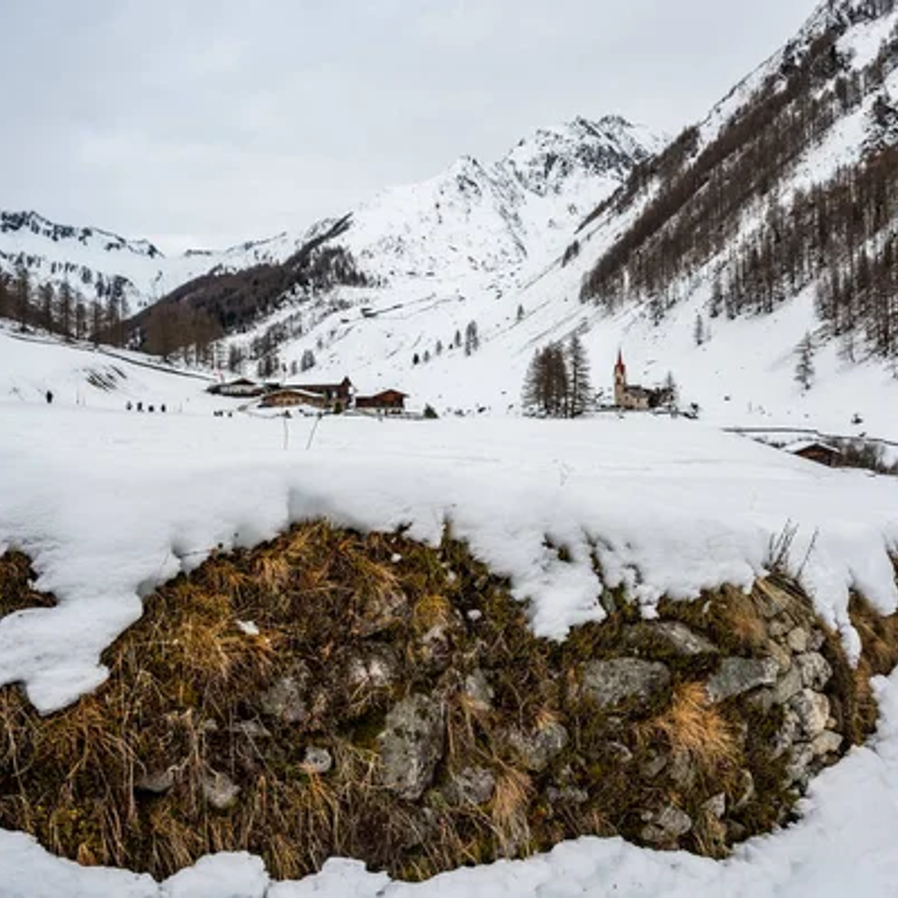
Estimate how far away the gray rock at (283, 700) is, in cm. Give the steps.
Endpoints: (290, 672), (290, 723)
Real size ≈ 28.5 cm
Size in the image = 723 - 672 = 51 px
Focal length ≈ 610 px
Depth = focal length * real size / size in the image = 610 * 28.5 / 51 = 340.9 cm
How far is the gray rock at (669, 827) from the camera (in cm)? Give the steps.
Endpoints: (642, 825), (692, 825)
Real size ≈ 32.3 cm
Size in the image = 692 - 642 = 50 px
Depth = focal length * real size / size in the image = 610 * 32.3 / 50 = 394.1 cm
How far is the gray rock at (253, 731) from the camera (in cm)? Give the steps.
Endpoints: (235, 723), (268, 737)
Real size ≈ 19.0 cm
Size in the image = sqrt((268 - 235)^2 + (737 - 723)^2) = 36 px
Depth = focal length * real size / size in the image = 610 * 19.0 / 36 = 321.9 cm
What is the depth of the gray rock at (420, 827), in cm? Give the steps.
Endpoints: (420, 806), (420, 845)
Real size ≈ 21.6 cm
Size in the image = 845 - 806 = 39 px
Depth = focal length * real size / size in the image = 610 * 21.6 / 39 = 337.8 cm
